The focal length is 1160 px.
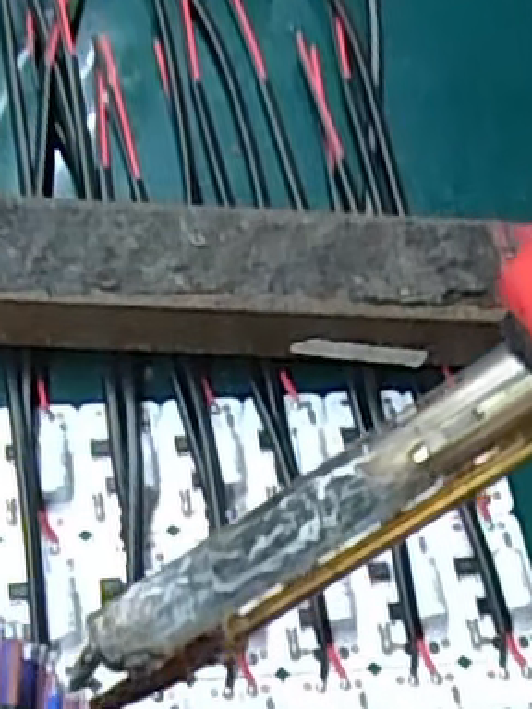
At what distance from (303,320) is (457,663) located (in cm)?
8.4

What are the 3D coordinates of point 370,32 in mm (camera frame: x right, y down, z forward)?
(30, -95, 358)

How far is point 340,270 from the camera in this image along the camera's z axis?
0.28 m

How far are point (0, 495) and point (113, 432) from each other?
3.0 cm

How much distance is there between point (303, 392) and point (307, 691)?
75mm

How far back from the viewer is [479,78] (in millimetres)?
354

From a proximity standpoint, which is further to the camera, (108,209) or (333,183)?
(333,183)

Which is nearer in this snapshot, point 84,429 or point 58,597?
point 58,597

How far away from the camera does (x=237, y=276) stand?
0.27 meters

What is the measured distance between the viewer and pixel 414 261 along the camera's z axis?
281 millimetres

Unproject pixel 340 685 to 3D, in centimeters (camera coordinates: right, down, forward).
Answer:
(1.6, 7.0, 24.3)

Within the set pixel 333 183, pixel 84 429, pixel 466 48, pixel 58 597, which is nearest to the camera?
pixel 58 597

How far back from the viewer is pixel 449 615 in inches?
9.99

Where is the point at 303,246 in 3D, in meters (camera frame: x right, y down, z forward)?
(0.009, -0.025, 0.279)

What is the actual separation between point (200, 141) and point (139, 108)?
0.074 ft

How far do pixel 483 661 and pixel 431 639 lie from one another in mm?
12

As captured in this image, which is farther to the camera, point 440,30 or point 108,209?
point 440,30

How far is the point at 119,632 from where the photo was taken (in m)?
0.19

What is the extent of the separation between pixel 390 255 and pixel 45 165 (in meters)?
0.10

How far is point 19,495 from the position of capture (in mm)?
254

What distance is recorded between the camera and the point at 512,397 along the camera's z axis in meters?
0.18

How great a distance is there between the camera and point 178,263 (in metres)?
0.27

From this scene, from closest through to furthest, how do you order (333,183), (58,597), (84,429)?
1. (58,597)
2. (84,429)
3. (333,183)
